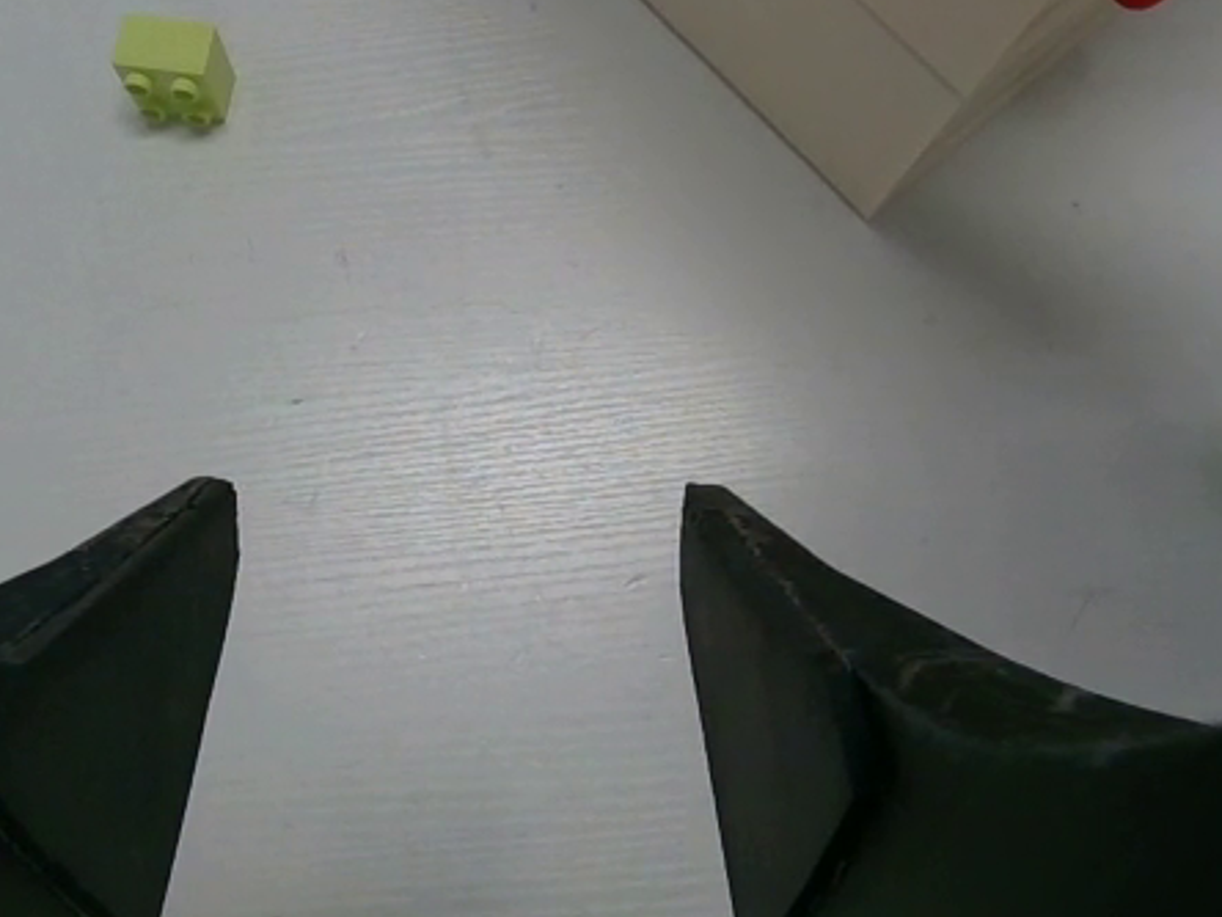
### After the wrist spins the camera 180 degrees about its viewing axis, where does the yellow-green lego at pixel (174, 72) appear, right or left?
Right

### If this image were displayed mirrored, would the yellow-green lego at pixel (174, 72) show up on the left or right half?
Right

